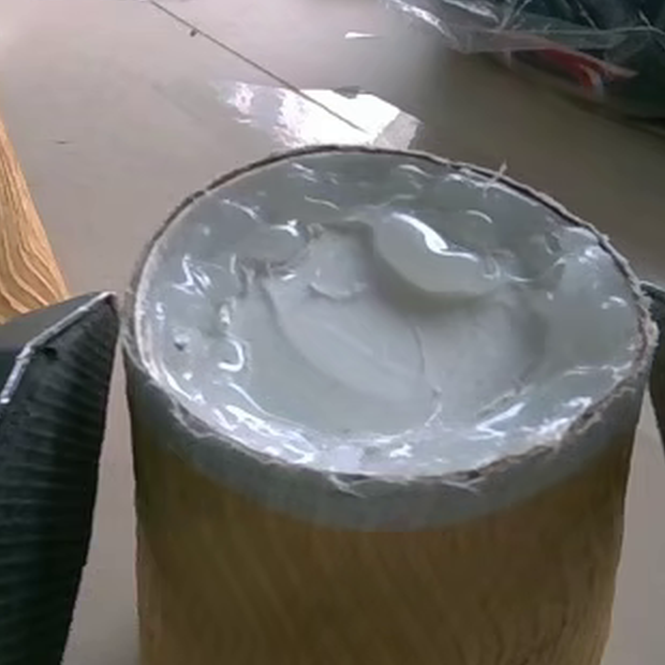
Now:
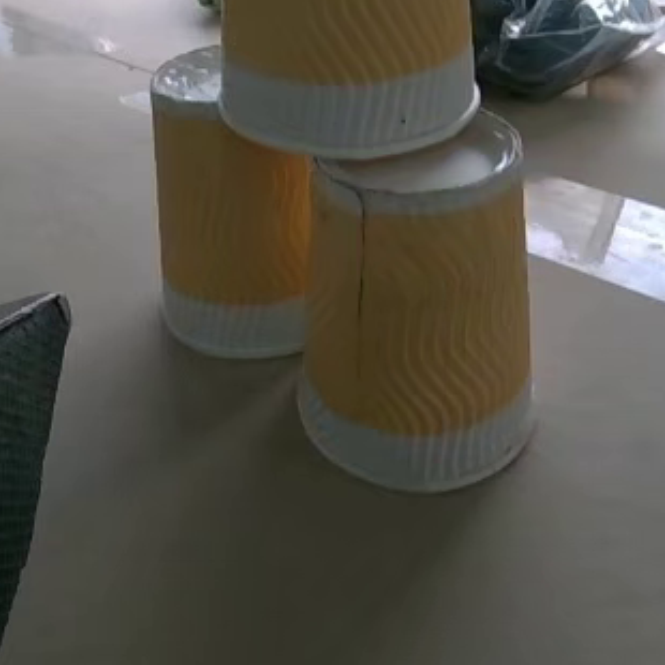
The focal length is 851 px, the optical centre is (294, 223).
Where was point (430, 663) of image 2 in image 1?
out of view
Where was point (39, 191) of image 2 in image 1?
out of view
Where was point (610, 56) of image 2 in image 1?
out of view
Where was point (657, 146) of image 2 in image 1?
out of view
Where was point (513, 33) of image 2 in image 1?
out of view
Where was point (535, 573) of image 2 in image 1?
out of view
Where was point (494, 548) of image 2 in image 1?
out of view
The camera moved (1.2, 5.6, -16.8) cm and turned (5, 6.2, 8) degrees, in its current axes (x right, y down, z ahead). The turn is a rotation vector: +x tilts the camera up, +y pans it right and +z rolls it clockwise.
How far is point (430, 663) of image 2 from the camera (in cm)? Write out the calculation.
In image 1: out of view, so can't triangulate
Depth by eye ≈ 17.7 cm
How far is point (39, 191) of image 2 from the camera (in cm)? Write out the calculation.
In image 1: out of view, so can't triangulate
Depth by eye ≈ 38.7 cm
